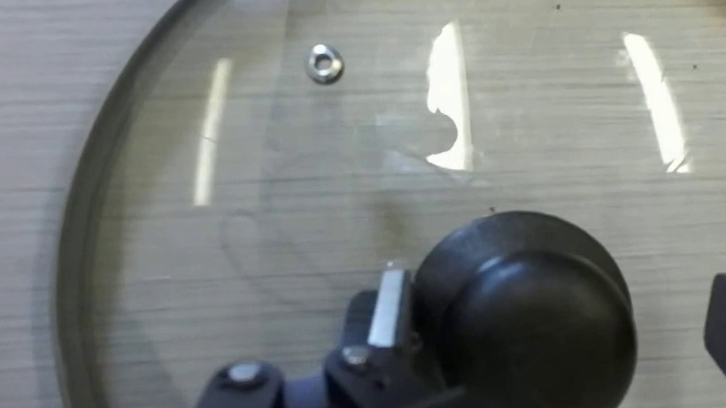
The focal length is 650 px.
Operator: Does the dark knob fall at a range of less than 33 cm from the camera? Write 1 for yes and 0 for no.
Robot: 1
Operator: Report the depth value at the spot at column 20, row 244. Use cm. No need to be exact.
Robot: 20 cm
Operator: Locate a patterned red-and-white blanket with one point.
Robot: I'd need a view that shows the patterned red-and-white blanket, and this one doesn't.
